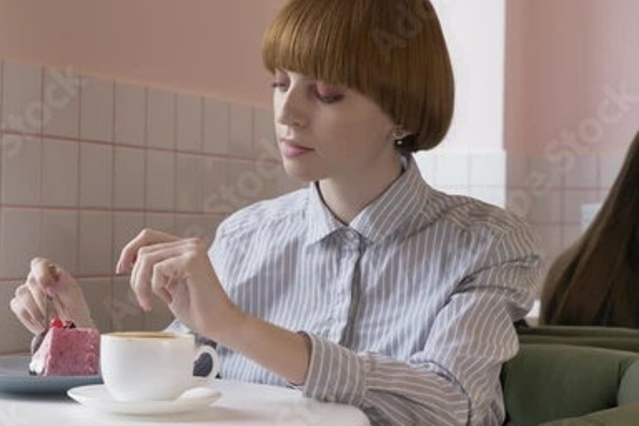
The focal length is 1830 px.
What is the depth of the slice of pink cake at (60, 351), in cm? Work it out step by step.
Endpoints: (29, 364), (99, 364)
Actual span ~ 7.9 cm
Span in pixels = 99 - 29 = 70 px
Distance = focal length * actual span / span in pixels = 1830 * 7.9 / 70 = 206.5 cm
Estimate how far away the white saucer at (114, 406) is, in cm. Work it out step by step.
Endpoints: (67, 395), (218, 399)
Actual span ~ 15.2 cm
Span in pixels = sqrt((218 - 67)**2 + (399 - 395)**2) = 151 px
Distance = focal length * actual span / span in pixels = 1830 * 15.2 / 151 = 184.2 cm
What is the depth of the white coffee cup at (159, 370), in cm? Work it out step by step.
Endpoints: (100, 366), (219, 364)
Actual span ~ 12.1 cm
Span in pixels = sqrt((219 - 100)**2 + (366 - 364)**2) = 119 px
Distance = focal length * actual span / span in pixels = 1830 * 12.1 / 119 = 186.1 cm
